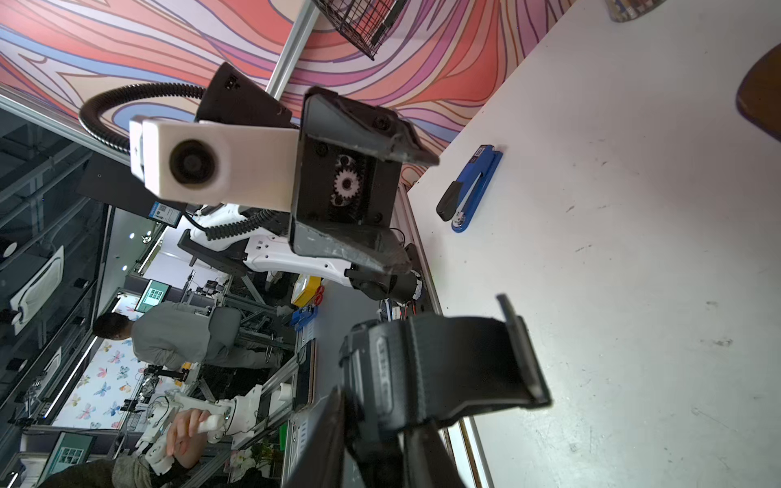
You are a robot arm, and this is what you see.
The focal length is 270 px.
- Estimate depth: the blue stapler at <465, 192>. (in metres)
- 0.486m
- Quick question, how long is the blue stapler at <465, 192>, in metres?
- 0.146m
